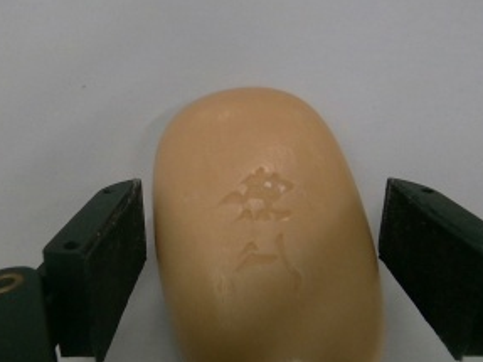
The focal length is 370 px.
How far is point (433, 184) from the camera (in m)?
0.123
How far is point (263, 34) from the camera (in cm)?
14.0
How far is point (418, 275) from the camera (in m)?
0.082
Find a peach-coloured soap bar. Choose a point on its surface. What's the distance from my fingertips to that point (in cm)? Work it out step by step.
Where the fingertips would meet: pixel (256, 206), depth ≈ 11.4 cm
Peach-coloured soap bar: pixel (266, 248), depth ≈ 7.9 cm
Ahead = object depth − fingertip depth = 7.9 − 11.4 = -3.5 cm
Right of the fingertips ≈ -0.1 cm
Down from the fingertips ≈ 0.7 cm
Distance = √(ahead² + right² + down²) = √((-3.5)² + (-0.1)² + 0.7²) = 3.6 cm
